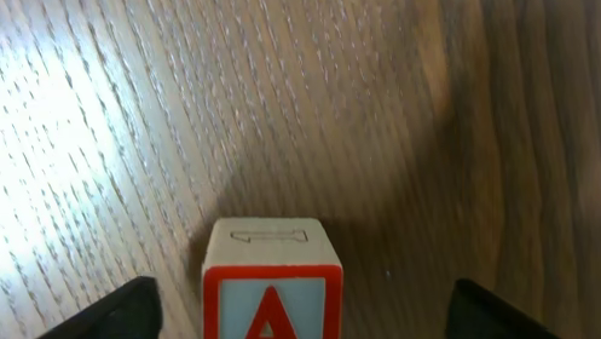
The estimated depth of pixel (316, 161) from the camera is 10.9 cm.
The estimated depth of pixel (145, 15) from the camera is 9.6 cm.
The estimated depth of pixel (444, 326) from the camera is 12.6 cm.
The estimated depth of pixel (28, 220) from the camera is 10.3 cm.
